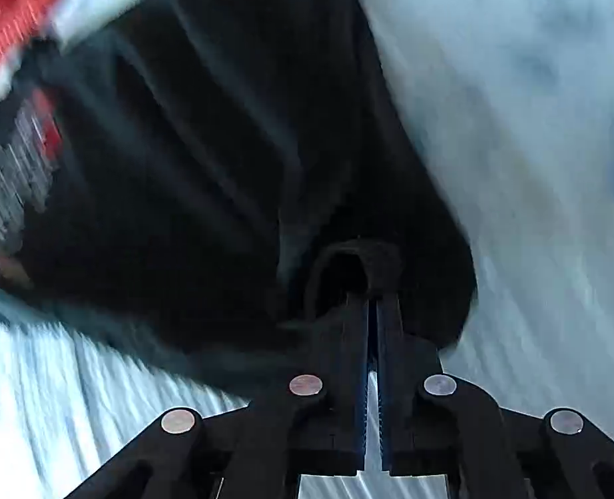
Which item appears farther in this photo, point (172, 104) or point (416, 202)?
point (172, 104)

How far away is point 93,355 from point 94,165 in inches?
5.79

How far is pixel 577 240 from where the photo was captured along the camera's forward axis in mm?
158

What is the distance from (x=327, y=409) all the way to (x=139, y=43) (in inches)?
13.57

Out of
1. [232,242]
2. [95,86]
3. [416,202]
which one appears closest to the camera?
[416,202]

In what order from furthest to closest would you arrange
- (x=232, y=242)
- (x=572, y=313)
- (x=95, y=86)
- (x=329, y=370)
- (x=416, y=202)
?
(x=95, y=86) > (x=232, y=242) > (x=416, y=202) > (x=572, y=313) > (x=329, y=370)

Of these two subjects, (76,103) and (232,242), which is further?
(76,103)

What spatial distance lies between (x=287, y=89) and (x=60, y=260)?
220 millimetres

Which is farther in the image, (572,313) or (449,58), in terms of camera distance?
(449,58)

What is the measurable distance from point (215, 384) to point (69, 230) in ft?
0.595

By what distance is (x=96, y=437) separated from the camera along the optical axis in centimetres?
23.8

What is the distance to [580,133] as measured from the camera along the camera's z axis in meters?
0.169

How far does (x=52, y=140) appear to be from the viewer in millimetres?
340

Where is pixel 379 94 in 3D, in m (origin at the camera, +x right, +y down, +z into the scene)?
(0.040, -0.087, 0.220)

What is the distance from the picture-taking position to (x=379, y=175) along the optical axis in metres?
0.206

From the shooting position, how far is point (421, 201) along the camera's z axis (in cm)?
19.4

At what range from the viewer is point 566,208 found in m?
0.164

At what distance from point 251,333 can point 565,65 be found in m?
0.228

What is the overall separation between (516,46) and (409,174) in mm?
106

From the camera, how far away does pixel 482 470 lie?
0.181ft

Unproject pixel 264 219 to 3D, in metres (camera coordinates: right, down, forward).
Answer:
(-0.023, -0.016, 0.226)

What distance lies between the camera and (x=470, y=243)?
179 millimetres

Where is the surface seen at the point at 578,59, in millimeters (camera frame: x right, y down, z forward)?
(153, -106, 179)
